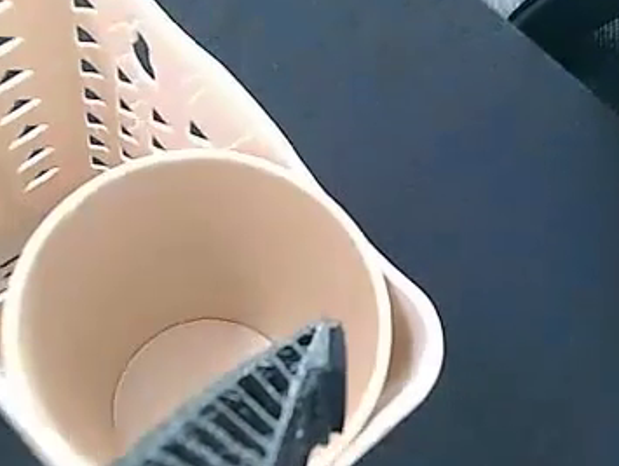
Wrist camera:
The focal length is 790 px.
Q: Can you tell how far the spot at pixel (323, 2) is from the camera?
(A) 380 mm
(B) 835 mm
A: (A)
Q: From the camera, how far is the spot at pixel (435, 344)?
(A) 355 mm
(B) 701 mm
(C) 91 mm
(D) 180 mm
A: (D)
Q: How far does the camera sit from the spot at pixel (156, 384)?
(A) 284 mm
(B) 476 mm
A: (A)
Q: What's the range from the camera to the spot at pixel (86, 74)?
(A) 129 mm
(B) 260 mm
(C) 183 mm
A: (B)
